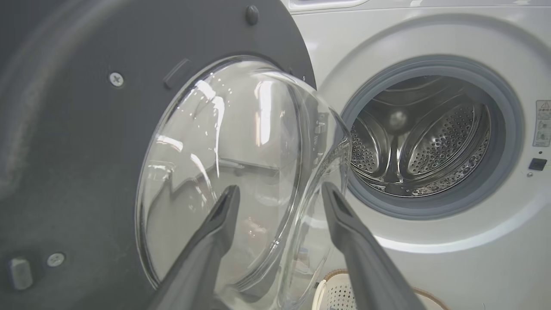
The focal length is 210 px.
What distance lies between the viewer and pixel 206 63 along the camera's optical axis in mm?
149

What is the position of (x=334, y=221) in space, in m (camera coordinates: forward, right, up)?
(0.089, 0.024, -0.023)

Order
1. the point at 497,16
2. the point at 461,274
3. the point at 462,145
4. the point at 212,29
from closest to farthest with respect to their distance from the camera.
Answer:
the point at 212,29, the point at 497,16, the point at 461,274, the point at 462,145

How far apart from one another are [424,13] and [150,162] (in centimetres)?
45.2

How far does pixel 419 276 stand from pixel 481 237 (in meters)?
0.158

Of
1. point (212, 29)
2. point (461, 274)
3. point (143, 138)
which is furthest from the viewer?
point (461, 274)

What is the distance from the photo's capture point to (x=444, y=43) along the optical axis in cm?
34.4

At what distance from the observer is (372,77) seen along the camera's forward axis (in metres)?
0.395

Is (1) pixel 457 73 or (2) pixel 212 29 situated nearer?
(2) pixel 212 29

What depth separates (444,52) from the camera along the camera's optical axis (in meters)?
0.351

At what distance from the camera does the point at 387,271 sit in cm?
6.4

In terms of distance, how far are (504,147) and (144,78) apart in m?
0.543

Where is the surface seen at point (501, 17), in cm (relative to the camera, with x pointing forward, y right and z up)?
(29.6, 34.4, 22.6)

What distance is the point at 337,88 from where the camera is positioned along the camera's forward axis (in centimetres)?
41.6

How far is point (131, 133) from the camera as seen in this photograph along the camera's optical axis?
11.7 cm

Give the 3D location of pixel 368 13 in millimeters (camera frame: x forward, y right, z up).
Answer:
(359, 160, 262)

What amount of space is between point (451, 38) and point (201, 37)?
0.413 meters

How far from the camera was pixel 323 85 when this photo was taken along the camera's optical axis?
1.350ft

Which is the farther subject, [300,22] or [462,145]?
[462,145]

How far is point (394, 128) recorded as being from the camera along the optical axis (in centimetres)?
70.8

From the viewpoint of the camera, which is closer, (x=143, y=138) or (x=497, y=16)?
(x=143, y=138)

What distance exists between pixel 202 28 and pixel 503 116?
47.8 centimetres
